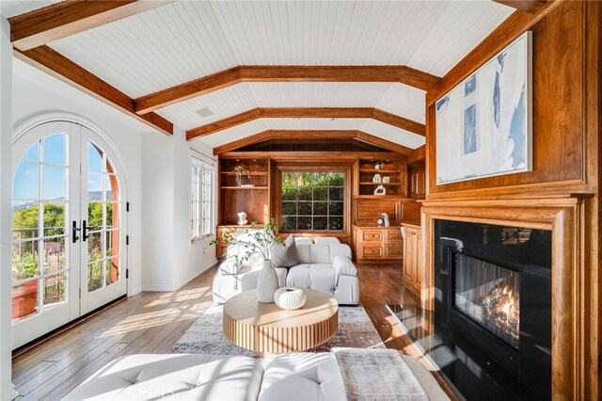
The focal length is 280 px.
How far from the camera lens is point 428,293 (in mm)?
3205

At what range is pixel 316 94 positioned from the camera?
4.17 m

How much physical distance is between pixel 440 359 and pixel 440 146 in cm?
201

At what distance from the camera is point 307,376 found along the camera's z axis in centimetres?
147

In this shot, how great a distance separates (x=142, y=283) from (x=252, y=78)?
341 cm

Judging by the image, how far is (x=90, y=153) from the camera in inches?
134

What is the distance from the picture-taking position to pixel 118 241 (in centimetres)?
387

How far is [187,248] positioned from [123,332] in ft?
6.58

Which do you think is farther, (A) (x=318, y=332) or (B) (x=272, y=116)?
(B) (x=272, y=116)

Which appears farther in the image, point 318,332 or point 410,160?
point 410,160

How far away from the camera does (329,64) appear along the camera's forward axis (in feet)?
10.4

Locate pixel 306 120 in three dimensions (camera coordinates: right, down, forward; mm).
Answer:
(99, -1542, 5387)

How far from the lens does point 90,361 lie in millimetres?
2342

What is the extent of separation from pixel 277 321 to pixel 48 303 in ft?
7.95

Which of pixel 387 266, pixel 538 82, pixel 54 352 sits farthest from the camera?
pixel 387 266

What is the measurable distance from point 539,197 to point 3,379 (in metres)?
3.58

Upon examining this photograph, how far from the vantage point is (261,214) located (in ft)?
22.0

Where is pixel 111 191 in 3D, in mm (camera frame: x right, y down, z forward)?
(-2538, -120, 3762)

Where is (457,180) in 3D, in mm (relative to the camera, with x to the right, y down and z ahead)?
(1465, -189, 2629)

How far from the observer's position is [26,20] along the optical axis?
1.92 metres

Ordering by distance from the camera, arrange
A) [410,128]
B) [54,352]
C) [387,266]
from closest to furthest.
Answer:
[54,352] < [410,128] < [387,266]

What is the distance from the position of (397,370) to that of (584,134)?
5.16 feet

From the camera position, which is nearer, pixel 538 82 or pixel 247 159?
pixel 538 82
